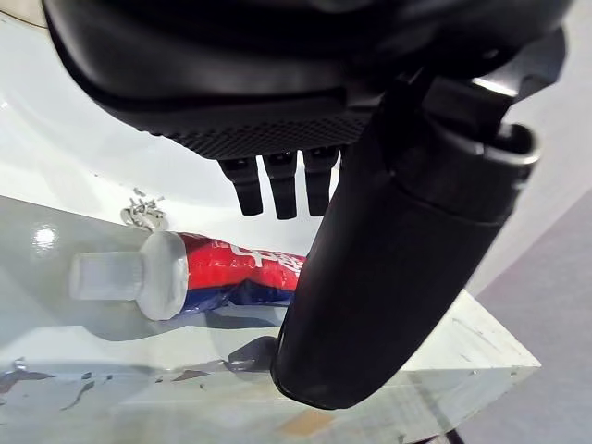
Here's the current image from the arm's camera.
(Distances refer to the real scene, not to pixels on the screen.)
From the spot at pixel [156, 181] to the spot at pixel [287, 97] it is 41.3 cm.
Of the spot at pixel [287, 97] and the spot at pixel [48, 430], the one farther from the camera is the spot at pixel [48, 430].
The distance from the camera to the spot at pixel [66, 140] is 33.6 cm.
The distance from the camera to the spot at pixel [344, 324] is 6.4 cm.
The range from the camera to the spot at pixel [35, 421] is 10.9 cm.
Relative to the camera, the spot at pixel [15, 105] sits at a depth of 30.1 cm.
